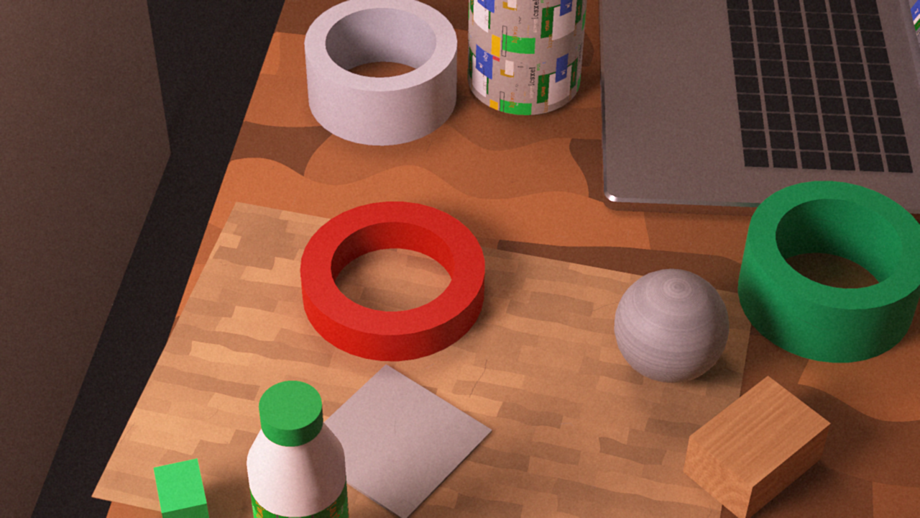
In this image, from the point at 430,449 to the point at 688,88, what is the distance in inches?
14.01

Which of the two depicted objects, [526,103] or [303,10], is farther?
[303,10]

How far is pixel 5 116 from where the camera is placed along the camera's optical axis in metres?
1.519

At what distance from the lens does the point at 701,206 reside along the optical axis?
105.9cm

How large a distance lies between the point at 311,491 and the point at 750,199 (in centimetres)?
40.7

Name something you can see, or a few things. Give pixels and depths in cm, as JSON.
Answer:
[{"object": "tile", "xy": [402, 440], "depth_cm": 93.2}]

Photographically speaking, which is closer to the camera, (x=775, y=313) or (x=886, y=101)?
(x=775, y=313)

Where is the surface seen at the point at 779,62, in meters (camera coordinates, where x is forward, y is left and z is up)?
(1.156, -0.227, 0.140)

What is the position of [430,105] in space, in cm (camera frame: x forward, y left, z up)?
(110.1, 2.0, 10.4)

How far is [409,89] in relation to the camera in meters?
1.080

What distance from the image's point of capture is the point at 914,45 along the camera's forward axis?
3.825 ft

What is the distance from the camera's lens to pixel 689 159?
1.086 m

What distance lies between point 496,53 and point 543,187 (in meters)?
0.096

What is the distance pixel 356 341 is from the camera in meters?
0.968

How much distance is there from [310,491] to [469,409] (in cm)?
18.5

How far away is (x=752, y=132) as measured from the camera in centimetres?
110.4

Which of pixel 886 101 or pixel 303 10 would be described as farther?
pixel 303 10

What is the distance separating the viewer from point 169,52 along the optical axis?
2.244 m
